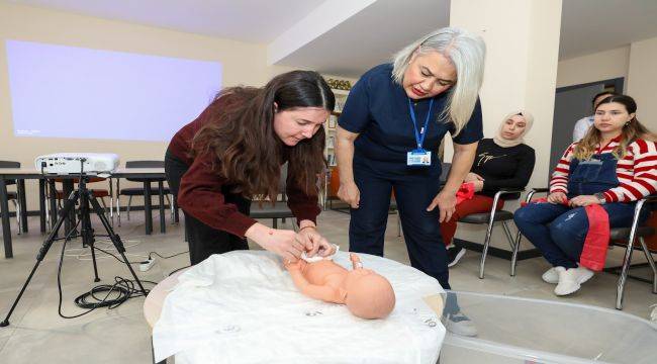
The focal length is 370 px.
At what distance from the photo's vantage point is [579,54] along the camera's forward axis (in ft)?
18.4

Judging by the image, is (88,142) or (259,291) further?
(88,142)

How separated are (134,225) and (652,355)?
14.6ft

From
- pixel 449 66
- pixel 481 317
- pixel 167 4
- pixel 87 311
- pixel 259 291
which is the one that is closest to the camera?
pixel 259 291

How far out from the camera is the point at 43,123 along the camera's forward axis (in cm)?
487

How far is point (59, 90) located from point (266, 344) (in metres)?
5.61

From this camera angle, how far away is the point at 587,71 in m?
5.63

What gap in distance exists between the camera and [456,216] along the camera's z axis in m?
2.50

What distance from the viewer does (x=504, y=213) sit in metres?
2.54

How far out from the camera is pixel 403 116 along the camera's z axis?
140 centimetres

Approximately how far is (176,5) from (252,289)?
456 cm

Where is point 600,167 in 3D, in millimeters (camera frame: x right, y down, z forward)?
(1669, -90, 2264)

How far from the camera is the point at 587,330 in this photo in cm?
134

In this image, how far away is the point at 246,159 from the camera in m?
1.05

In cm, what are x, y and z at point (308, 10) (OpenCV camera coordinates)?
(-25, -219, 471)

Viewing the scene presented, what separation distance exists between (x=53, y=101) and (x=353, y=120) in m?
5.14

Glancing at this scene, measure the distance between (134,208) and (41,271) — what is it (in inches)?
121

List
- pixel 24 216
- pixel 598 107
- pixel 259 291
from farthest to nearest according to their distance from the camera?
pixel 24 216 > pixel 598 107 > pixel 259 291

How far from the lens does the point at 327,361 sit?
0.68 m

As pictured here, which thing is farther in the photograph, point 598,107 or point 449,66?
point 598,107

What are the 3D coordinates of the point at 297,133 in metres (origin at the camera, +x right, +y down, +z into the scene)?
(-0.09, -0.14, 1.09)

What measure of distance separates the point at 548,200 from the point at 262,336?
7.42 feet

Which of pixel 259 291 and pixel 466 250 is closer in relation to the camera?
pixel 259 291
